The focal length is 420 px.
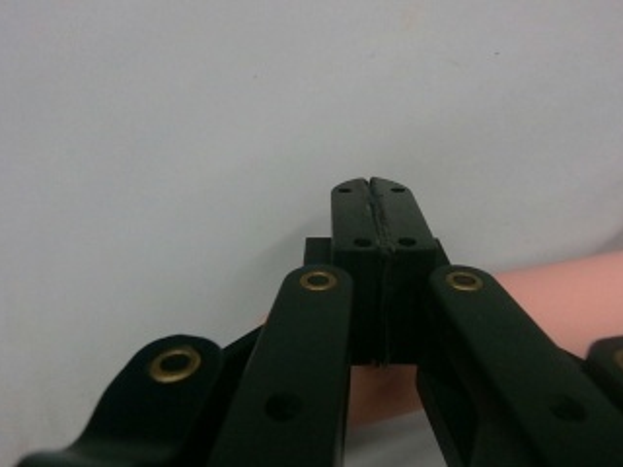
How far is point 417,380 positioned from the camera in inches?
3.30

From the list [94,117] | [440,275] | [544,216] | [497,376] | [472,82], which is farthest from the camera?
[94,117]

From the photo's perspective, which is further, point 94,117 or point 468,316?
point 94,117

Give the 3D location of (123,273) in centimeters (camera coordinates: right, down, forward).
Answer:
(-6.0, 1.3, 14.0)

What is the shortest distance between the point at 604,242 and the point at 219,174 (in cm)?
12.1

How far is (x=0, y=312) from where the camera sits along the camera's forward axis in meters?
0.144

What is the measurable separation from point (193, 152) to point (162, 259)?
40 mm

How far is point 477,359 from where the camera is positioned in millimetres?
59

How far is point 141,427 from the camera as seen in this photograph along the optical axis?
0.053 metres

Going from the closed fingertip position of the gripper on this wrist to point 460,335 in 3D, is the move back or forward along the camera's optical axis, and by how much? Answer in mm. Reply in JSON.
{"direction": "back", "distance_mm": 43}

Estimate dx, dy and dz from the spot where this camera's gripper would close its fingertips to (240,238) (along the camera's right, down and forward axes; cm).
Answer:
(-3.4, 0.6, 2.9)

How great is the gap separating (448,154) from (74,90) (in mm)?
150

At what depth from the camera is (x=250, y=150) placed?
5.86 inches

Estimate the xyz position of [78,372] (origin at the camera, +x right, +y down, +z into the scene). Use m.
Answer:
(-0.069, 0.042, 0.131)

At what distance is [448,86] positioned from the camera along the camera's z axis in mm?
143

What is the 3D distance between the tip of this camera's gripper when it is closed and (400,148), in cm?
4.2

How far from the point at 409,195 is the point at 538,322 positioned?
0.134ft

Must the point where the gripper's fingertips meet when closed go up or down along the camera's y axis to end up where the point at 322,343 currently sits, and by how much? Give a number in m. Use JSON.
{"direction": "down", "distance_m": 0.021}

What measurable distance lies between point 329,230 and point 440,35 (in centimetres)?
8.6

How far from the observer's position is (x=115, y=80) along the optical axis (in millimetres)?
175

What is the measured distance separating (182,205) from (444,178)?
0.286 feet

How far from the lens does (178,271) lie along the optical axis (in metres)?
0.137

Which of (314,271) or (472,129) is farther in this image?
(472,129)

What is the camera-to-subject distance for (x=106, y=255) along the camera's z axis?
0.473 ft

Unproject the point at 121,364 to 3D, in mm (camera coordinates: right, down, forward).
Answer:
(-56, 39, 129)

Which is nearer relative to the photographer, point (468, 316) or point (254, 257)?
point (468, 316)

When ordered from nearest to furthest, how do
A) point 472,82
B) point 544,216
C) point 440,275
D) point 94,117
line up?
point 440,275 < point 544,216 < point 472,82 < point 94,117
